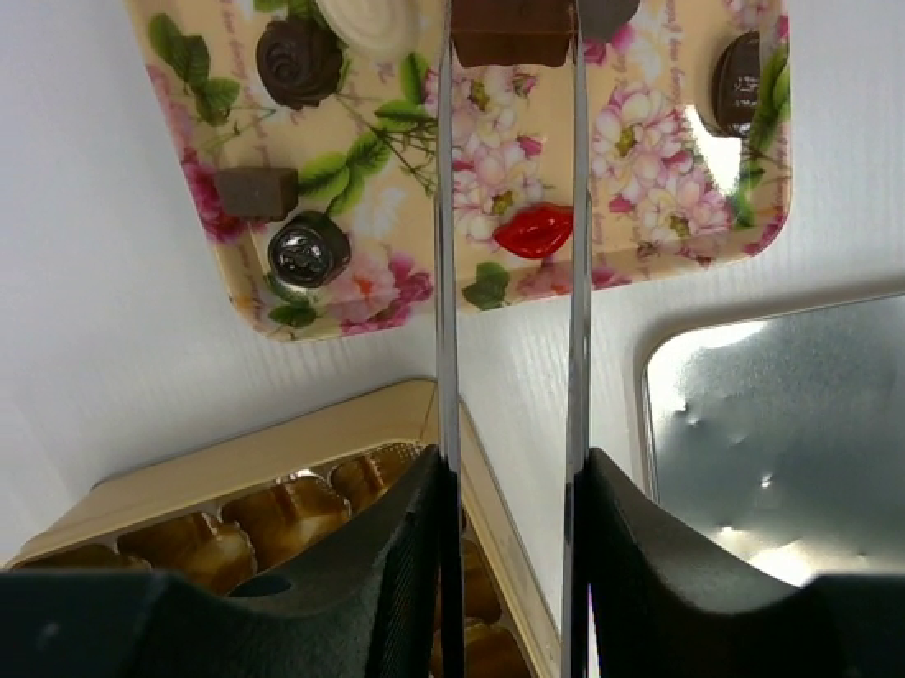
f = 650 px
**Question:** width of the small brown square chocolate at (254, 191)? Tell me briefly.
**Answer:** Close to 0.017 meters.

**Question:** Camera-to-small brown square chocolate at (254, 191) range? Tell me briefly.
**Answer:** It's 0.223 meters away.

